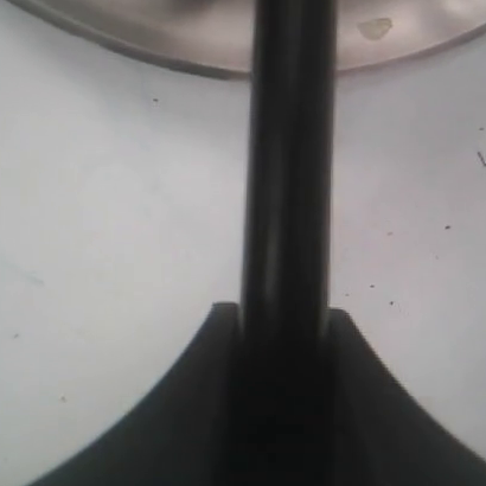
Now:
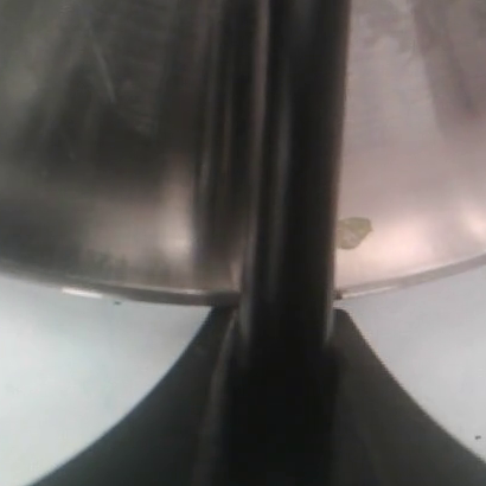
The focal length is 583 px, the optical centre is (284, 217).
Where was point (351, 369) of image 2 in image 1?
on the gripper
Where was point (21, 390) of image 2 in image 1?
[88, 177]
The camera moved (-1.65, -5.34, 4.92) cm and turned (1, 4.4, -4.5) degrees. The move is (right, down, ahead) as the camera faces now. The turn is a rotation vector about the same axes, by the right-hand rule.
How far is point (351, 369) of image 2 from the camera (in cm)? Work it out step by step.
In image 1: it moves with the camera, so can't triangulate
Depth ≈ 9.6 cm
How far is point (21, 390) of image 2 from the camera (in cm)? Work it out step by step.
In image 1: (88, 177)
Lens distortion: small
Corrected for the turn = (88, 177) rotated by (-1, -4.4, 4.5) degrees = (41, 169)
Parallax in y = 169 - 390 = -221 px
Pixels from centre = 169 - 217 = -48 px
Depth = (focal length × move down - pixels from centre × move ahead) / parallax = (583 × (-5.34) - (-48) × 4.92) / (-221) = (-3113.22 - (-236.16)) / (-221) = -2877.06 / (-221) = 13.0 cm
